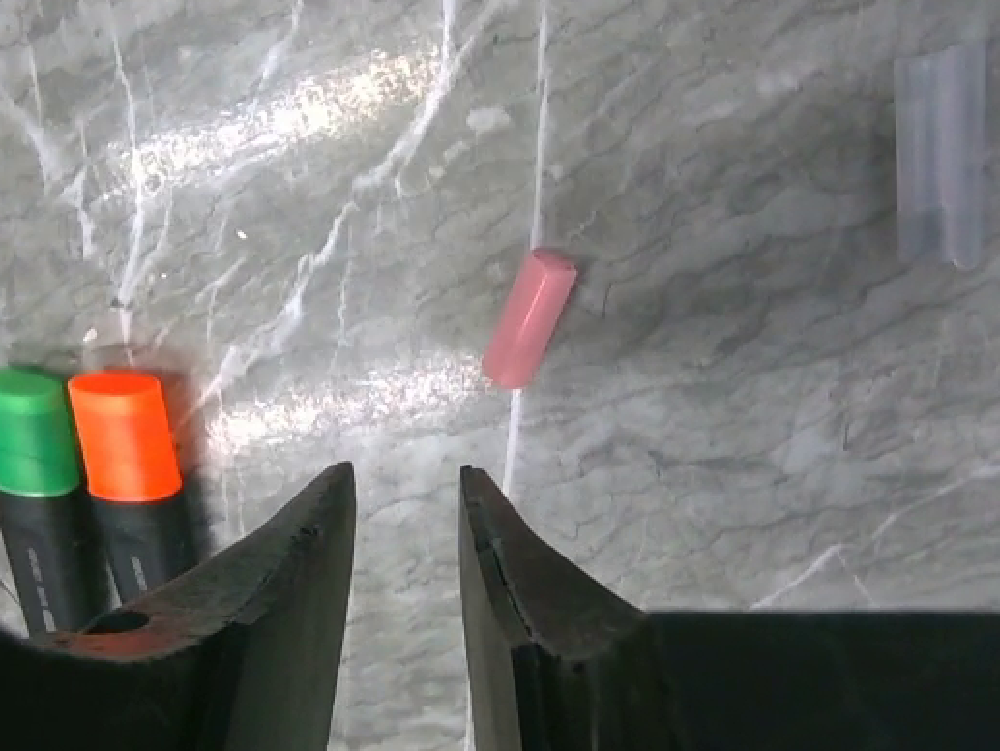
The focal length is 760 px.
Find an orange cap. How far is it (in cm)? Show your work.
Position in the image: (117, 405)
Endpoints: (111, 370), (138, 500)
Span in the image = √((138 - 111)² + (500 - 370)²) = 133 px
True span ≈ 3.6 cm
Depth = focal length × true span / span in the image = 760 × 3.6 / 133 = 20.6 cm
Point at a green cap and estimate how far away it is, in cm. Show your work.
Position in the image: (22, 405)
Endpoints: (16, 368), (39, 495)
Span in the image = √((39 - 16)² + (495 - 368)²) = 129 px
True span ≈ 3.6 cm
Depth = focal length × true span / span in the image = 760 × 3.6 / 129 = 21.2 cm
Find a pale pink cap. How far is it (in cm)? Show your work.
Position in the image: (546, 275)
Endpoints: (500, 386), (556, 254)
Span in the image = √((556 - 500)² + (386 - 254)²) = 143 px
True span ≈ 3.3 cm
Depth = focal length × true span / span in the image = 760 × 3.3 / 143 = 17.5 cm
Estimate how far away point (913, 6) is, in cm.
14.1
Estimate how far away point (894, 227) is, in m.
0.16
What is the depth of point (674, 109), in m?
0.16
